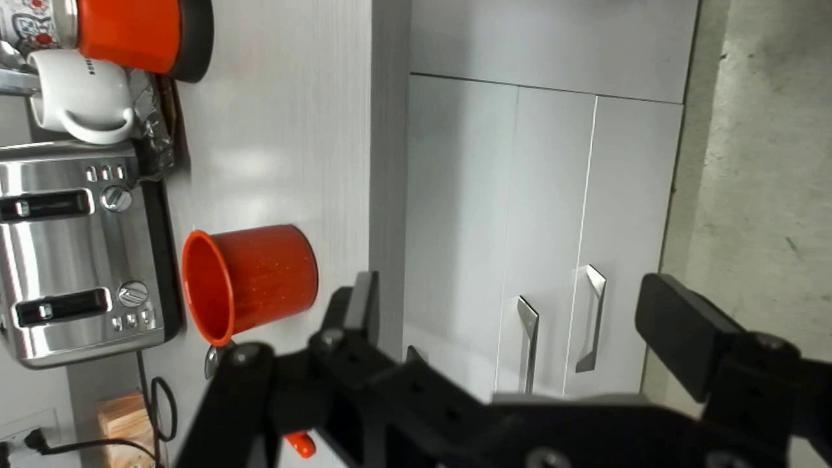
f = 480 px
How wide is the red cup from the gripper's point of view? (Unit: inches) ~3.0 inches.
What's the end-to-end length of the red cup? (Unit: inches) ~4.4 inches.
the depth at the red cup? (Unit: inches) ~14.4 inches.
